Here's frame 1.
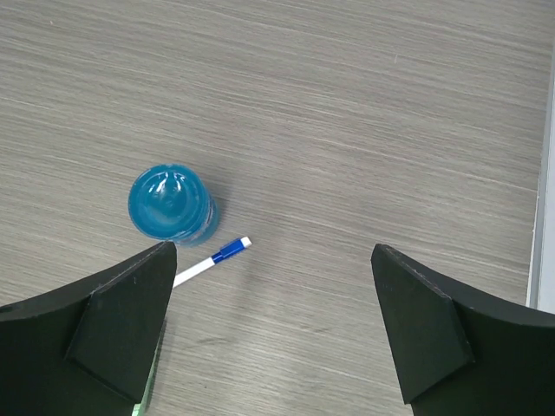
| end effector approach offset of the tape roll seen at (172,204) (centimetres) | 9.3 |
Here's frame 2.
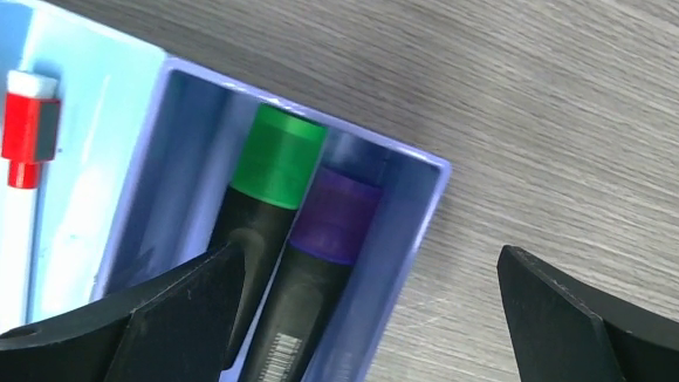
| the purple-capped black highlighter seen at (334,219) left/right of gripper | left |
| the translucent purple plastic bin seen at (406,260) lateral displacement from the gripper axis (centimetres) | right: 1.1 |
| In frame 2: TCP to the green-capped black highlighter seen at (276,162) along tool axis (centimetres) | 2.7 |
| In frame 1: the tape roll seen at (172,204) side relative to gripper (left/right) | left |
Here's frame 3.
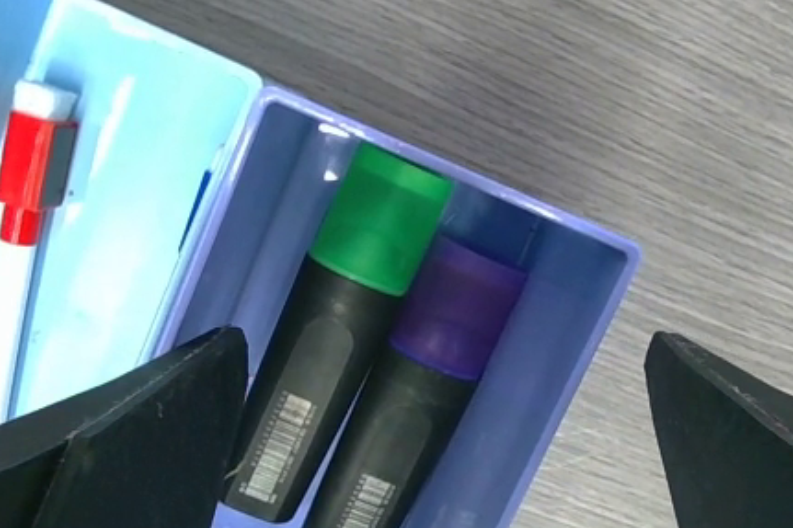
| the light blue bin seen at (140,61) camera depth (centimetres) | 18.5 |
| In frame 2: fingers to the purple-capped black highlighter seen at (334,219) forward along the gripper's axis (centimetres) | 1.5 |
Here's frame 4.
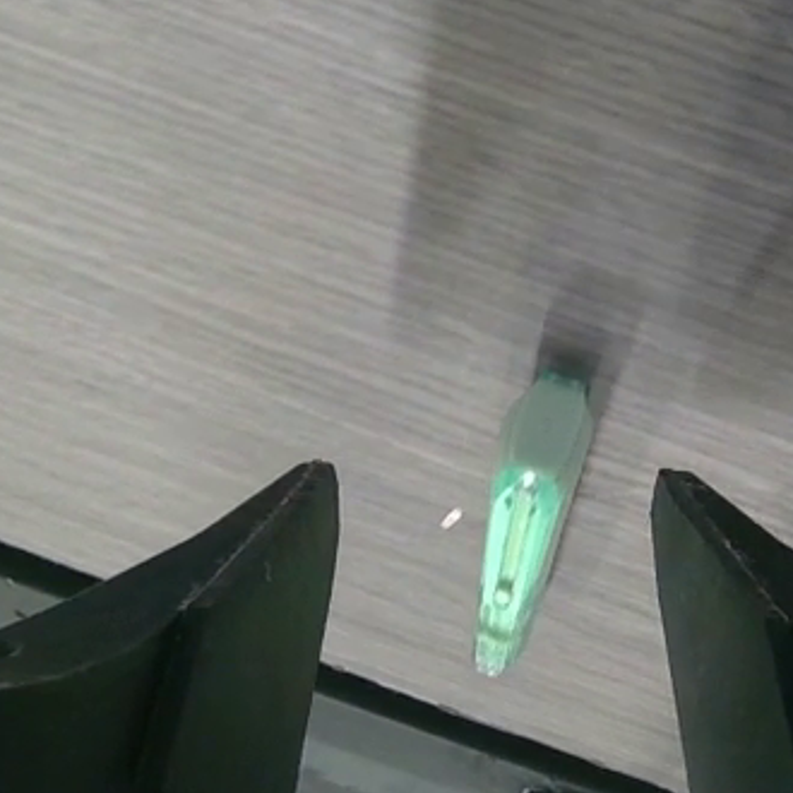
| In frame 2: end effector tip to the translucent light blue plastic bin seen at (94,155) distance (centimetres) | 11.7 |
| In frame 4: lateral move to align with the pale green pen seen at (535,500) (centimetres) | right: 0.7 |
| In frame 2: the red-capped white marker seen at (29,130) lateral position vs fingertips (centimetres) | left: 12.2 |
